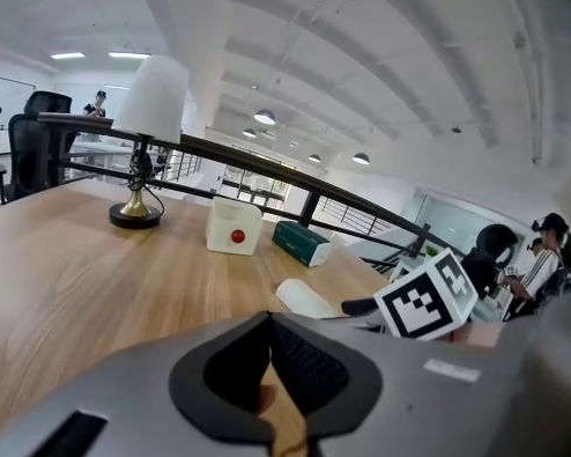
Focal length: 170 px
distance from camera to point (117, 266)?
Its depth is about 20.1 centimetres.

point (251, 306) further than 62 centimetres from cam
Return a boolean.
False

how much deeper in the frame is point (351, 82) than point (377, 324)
Roughly 295.9 centimetres.

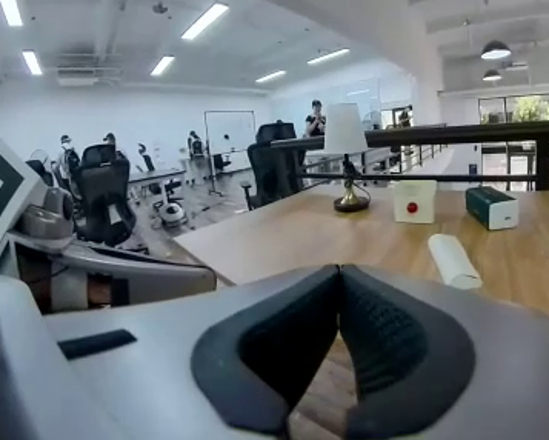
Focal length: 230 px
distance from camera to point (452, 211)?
Its depth is about 59.3 centimetres.

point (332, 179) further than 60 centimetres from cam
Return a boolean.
True

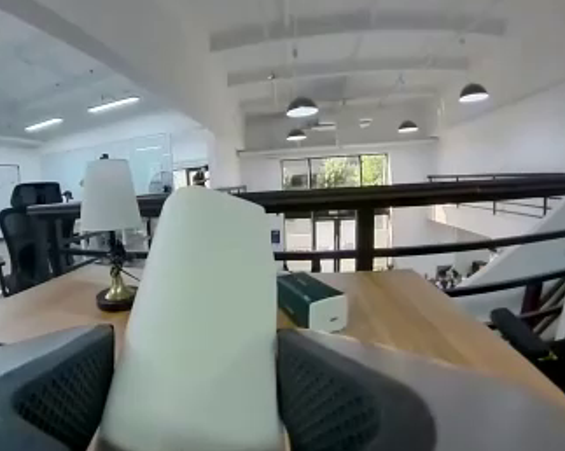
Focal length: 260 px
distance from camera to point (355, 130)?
Its depth is about 618.7 centimetres.

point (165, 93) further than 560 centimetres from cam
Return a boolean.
False

